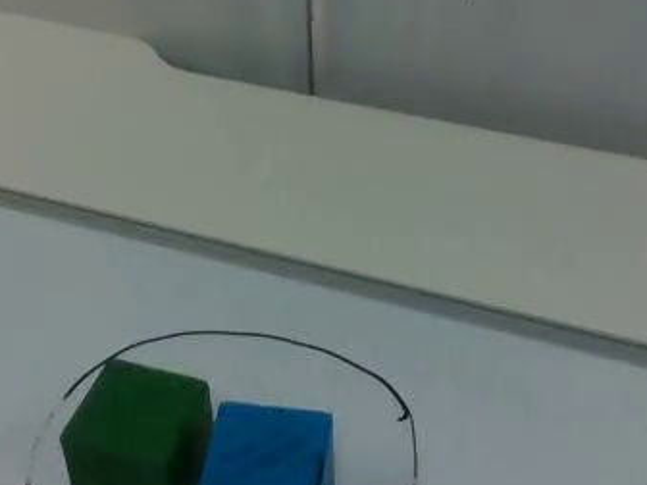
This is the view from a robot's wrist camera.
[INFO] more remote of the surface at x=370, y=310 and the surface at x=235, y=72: surface at x=235, y=72
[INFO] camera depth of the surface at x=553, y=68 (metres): 0.752
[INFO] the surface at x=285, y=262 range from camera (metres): 0.650
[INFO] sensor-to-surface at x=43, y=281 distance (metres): 0.640
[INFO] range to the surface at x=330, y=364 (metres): 0.588
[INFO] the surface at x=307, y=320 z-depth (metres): 0.613
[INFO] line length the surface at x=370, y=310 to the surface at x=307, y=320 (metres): 0.034
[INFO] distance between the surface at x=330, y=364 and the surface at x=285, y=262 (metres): 0.083
